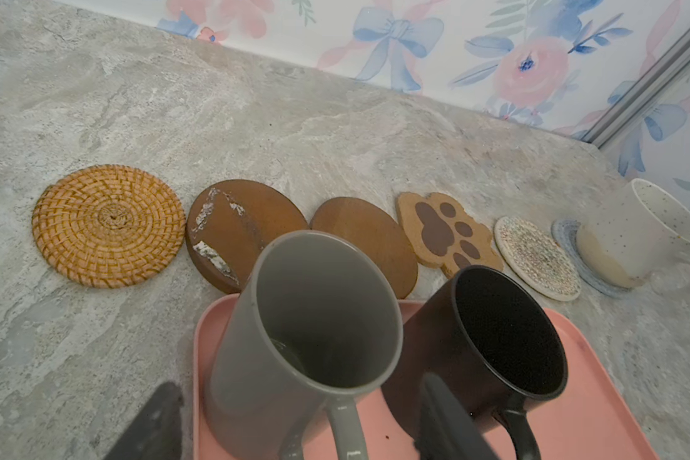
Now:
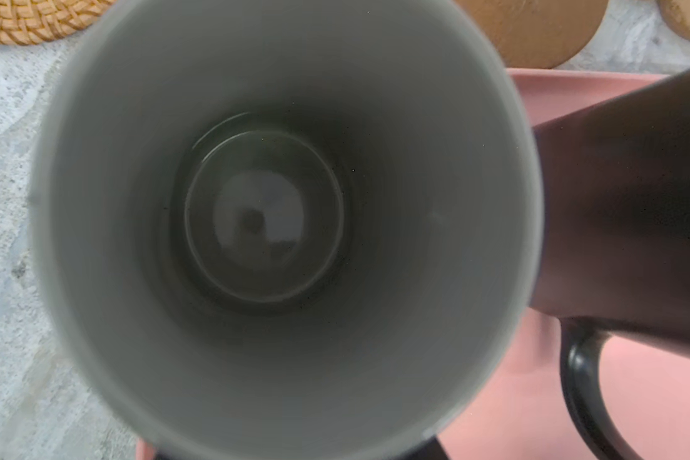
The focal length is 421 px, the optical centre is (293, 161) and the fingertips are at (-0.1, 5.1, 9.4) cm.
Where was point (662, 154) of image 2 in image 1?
[443, 316]
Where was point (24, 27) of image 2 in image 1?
[114, 278]
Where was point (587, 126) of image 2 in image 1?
[416, 320]
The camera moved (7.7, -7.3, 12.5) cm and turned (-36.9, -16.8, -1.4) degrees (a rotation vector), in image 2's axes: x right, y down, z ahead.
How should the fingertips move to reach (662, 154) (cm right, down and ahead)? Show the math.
Match in image 1: (443, 316)
Lens distortion: small, but non-square pixels can throw off triangulation
Estimated depth ≈ 10.3 cm
Right of the camera = (x - centre x) · depth / focal length = (662 - 293) · 10.3 / 421 = 9.0 cm
Down from the camera = (y - centre y) · depth / focal length = (154 - 161) · 10.3 / 421 = -0.2 cm
Offset = (right, down, depth) - fingertips = (9.0, -0.2, 10.3) - (-0.1, 5.1, 9.4) = (9.1, -5.3, 0.9) cm
Between the fingers? no
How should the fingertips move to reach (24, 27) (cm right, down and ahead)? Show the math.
Match in image 1: (114, 278)
Lens distortion: small
Corrected for the turn = (114, 278) rotated by (36.9, 16.8, 1.4) degrees = (248, -7)
Parallax in x = 248 - 24 = 224 px
Pixels from centre = 248 - 293 = -45 px
Depth = (focal length · move right - pixels from centre · move ahead) / parallax = (421 · 7.7 - (-45) · 12.5) / 224 = (3241.7 - (-562.5)) / 224 = 3804.2 / 224 = 17.0 cm
Right of the camera ≈ -10.8 cm
Down from the camera ≈ -5.1 cm
Offset = (right, down, depth) - fingertips = (-10.8, -5.1, 17.0) - (-0.1, 5.1, 9.4) = (-10.7, -10.2, 7.6) cm
Between the fingers? no
